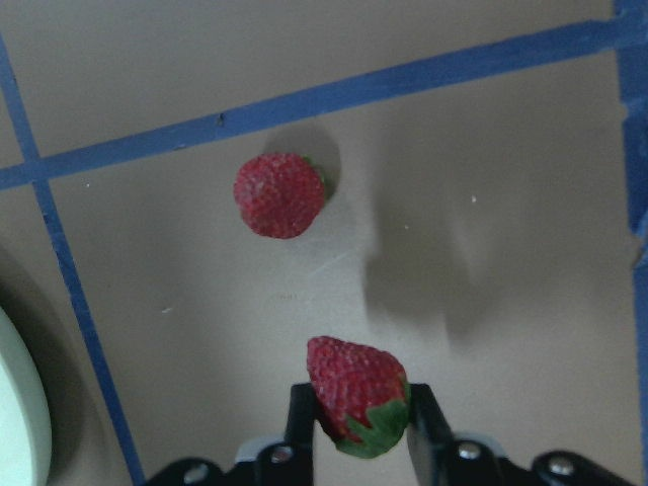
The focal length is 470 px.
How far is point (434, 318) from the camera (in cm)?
17.4
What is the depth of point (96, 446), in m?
0.25
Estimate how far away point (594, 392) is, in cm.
16.3
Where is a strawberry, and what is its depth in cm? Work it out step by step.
Position in the image: (360, 385)
Edges: (351, 342), (374, 456)
Size in the image = sqrt((374 - 351)^2 + (456 - 342)^2) = 116 px
Real size ≈ 3.6 cm
Distance from the camera = focal length * real size / size in the image = 470 * 3.6 / 116 = 14.6 cm
